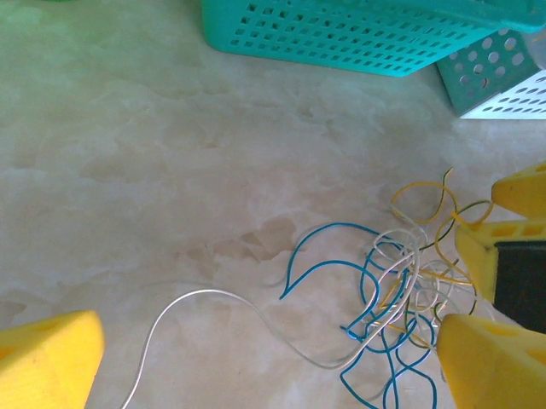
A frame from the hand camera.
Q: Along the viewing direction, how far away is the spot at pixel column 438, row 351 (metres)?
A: 0.095 m
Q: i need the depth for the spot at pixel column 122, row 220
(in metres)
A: 0.198 m
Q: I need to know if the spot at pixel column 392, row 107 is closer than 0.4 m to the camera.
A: Yes
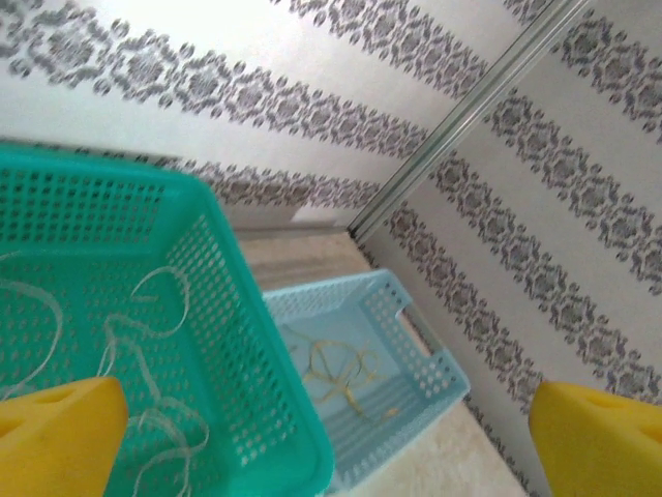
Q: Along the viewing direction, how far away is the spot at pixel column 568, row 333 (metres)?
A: 0.628 m
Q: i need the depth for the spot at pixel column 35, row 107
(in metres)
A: 0.339 m
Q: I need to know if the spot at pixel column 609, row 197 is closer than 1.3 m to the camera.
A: Yes
